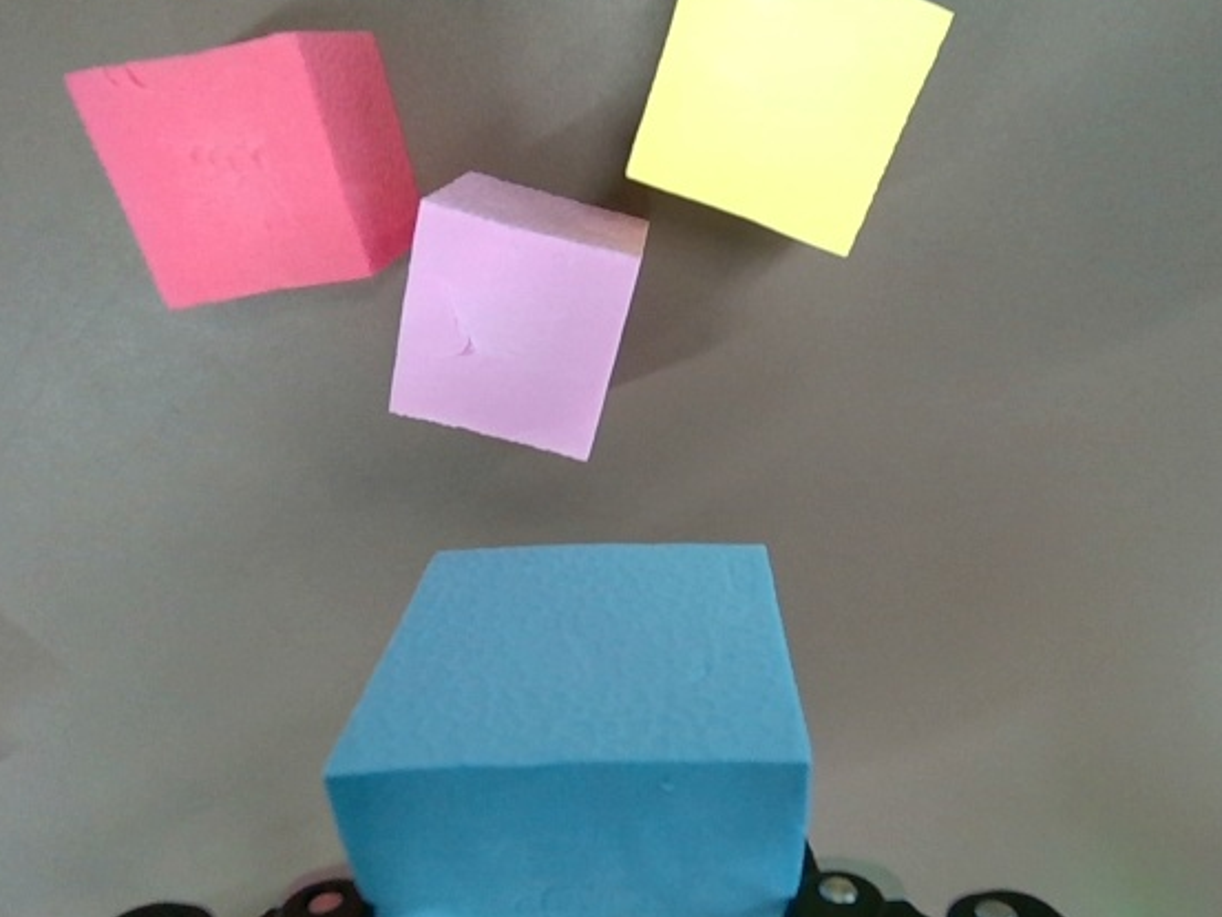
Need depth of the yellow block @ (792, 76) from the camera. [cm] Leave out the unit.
20.6
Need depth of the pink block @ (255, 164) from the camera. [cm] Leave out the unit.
21.9
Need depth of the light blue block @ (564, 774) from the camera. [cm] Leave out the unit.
10.2
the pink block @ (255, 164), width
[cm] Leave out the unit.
8.0
